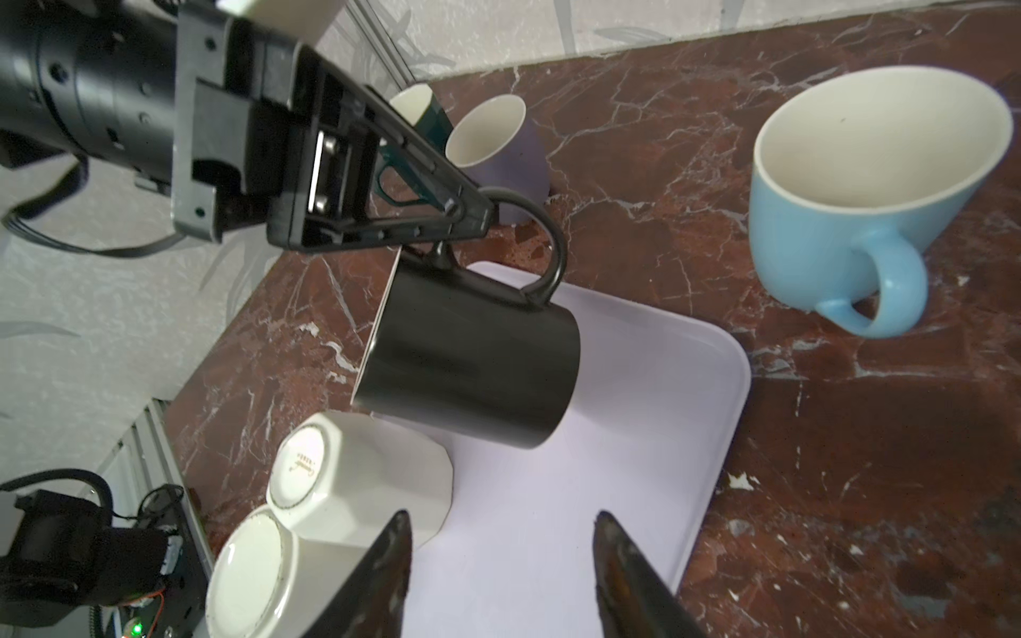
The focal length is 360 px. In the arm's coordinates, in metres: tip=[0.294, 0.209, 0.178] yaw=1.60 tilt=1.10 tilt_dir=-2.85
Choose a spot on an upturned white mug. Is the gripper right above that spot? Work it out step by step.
Upturned white mug: pixel (360, 479)
Going straight down, the gripper lands at: (622, 552)
Error right in the image ≈ -0.130 m
Error up in the image ≈ 0.033 m
Image right, in the arm's axes = (cos(yaw), sin(yaw)) = (cos(1.60), sin(1.60)) = (-0.029, 1.000)
Image up, in the arm's axes = (-sin(yaw), cos(yaw)) = (-1.000, -0.029)
Move = error right × image right + error up × image up = -0.130 × (-0.029, 1.000) + 0.033 × (-1.000, -0.029) = (-0.029, -0.131) m
New position = tip + move = (0.294, 0.209) + (-0.029, -0.131) = (0.265, 0.078) m
Length of the move = √((-0.029)² + (-0.131)²) = 0.134 m
Lined up (within 0.02 m)? 0.134 ≥ 0.02, so no
